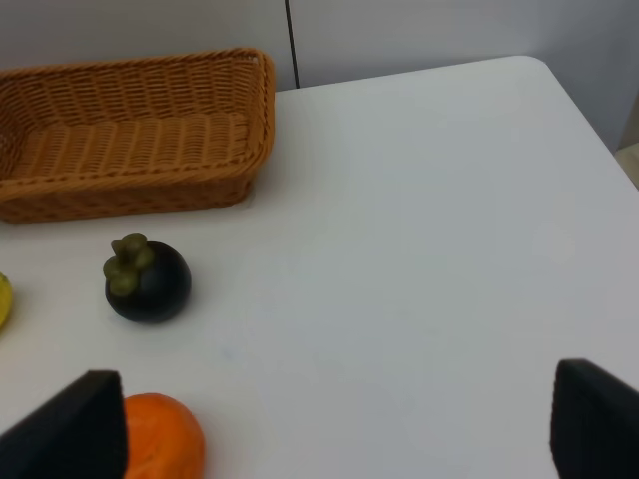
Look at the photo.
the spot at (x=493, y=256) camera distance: 49.7 cm
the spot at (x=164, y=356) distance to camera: 45.6 cm
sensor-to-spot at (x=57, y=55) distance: 68.7 cm
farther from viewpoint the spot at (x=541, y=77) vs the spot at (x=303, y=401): The spot at (x=541, y=77)
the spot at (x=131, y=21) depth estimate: 66.5 cm
